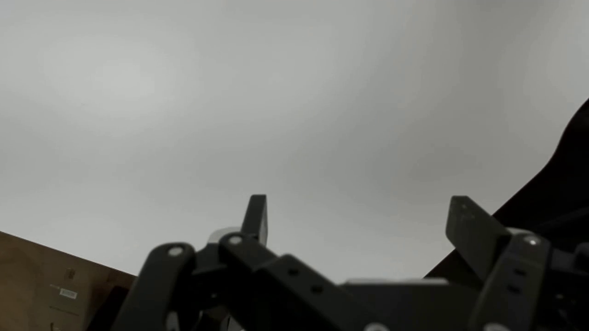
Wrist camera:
**Question:** How far from the camera would you say point (526,282) is?
**Answer:** Approximately 0.087 meters

**Question:** point (518,165) vs point (165,288), which is further away
**Answer:** Point (518,165)

**Question:** Please report the distance between the lens and point (387,103).
**Answer:** Approximately 0.389 meters

**Question:** Tell me if point (222,71) is beyond 0.29 meters from the camera.
**Answer:** Yes

